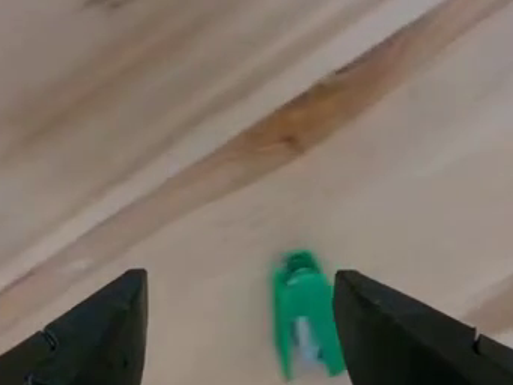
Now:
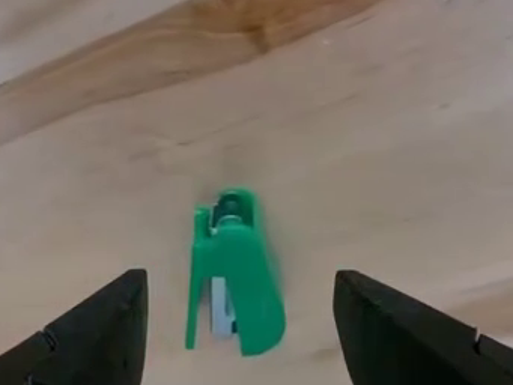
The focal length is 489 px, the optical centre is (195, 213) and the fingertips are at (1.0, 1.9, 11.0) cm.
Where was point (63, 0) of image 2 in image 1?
[158, 148]
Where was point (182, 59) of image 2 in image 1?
[243, 169]
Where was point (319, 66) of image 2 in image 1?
[342, 152]
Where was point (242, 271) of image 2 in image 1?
[316, 308]
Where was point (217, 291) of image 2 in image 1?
[302, 327]
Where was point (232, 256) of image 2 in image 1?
[306, 298]
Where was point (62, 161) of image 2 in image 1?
[169, 256]
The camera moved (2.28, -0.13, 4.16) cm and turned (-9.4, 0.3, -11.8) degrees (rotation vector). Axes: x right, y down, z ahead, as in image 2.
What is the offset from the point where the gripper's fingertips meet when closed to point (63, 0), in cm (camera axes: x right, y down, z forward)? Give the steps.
Same point in image 1: (158, 148)
Lens distortion: small
With the camera's turn undone = (158, 148) rotated by (9.4, -0.3, 11.8) degrees = (177, 57)
Shift in x = 177 − 63 = 114 px
Pixels from centre = 177 − 195 = -18 px
Depth = (focal length × move right − pixels from centre × move ahead) ÷ shift = (489 × 2.28 − (-18) × 4.16) ÷ 114 = (1114.92 − (-74.88)) ÷ 114 = 1189.8 ÷ 114 = 10.4 cm
Right of the camera = (x − centre x) × depth ÷ focal length = (63 − 195) × 10.4 ÷ 489 = -2.8 cm
Down from the camera = (y − centre y) × depth ÷ focal length = (0 − 213) × 10.4 ÷ 489 = -4.5 cm
Offset = (right, down, depth) − fingertips = (-2.8, -4.5, 10.4) − (1.0, 1.9, 11.0) = (-3.8, -6.4, -0.6) cm
Between the fingers? no
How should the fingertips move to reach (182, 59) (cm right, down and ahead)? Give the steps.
Same point in image 1: (243, 169)
Lens distortion: small
With the camera's turn undone = (243, 169) rotated by (9.4, -0.3, 11.8) degrees = (258, 98)
Shift in x = 258 − 182 = 76 px
Pixels from centre = 258 − 195 = 63 px
Depth = (focal length × move right − pixels from centre × move ahead) ÷ shift = (489 × 2.28 − 63 × 4.16) ÷ 76 = (1114.92 − 262.08) ÷ 76 = 852.84 ÷ 76 = 11.2 cm
Right of the camera = (x − centre x) × depth ÷ focal length = (182 − 195) × 11.2 ÷ 489 = -0.3 cm
Down from the camera = (y − centre y) × depth ÷ focal length = (59 − 213) × 11.2 ÷ 489 = -3.5 cm
Offset = (right, down, depth) − fingertips = (-0.3, -3.5, 11.2) − (1.0, 1.9, 11.0) = (-1.3, -5.4, 0.2) cm
Between the fingers? no
